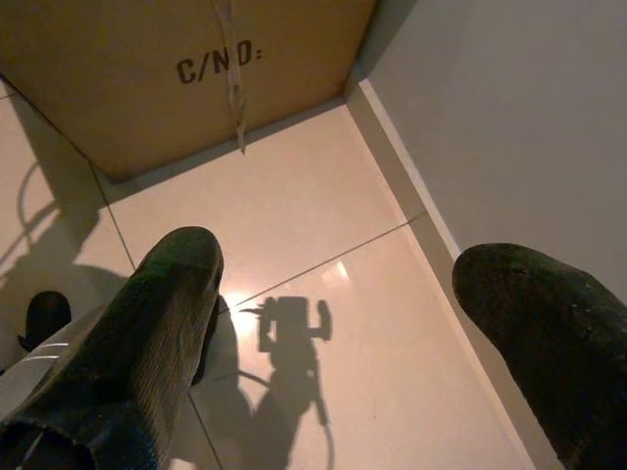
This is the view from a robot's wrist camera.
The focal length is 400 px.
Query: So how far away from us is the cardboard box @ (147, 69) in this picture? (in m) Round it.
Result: around 0.48 metres
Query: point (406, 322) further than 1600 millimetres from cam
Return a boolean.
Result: false
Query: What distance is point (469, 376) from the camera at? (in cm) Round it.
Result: around 73 centimetres
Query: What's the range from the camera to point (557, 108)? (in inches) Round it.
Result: around 17 inches
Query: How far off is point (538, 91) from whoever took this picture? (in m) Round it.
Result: around 0.43 metres
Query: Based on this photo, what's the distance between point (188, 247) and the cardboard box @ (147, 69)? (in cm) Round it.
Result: around 47 centimetres
